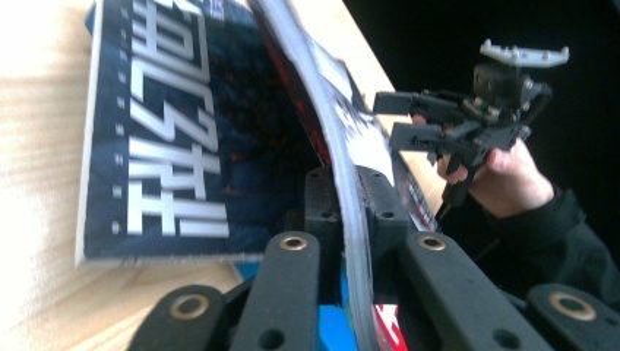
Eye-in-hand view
The curved magazine at (315,81) lies at roughly 3.5 inches from the camera.
From where the picture was taken, pixel (549,148) is about 40.5 inches away.
Looking through the camera, pixel (122,278) is about 5.9 inches away.
The depth offset of pixel (467,51) relative to pixel (97,125) is 36.9 inches.
The distance separating pixel (122,278) and pixel (375,263) is roughly 5.1 inches.
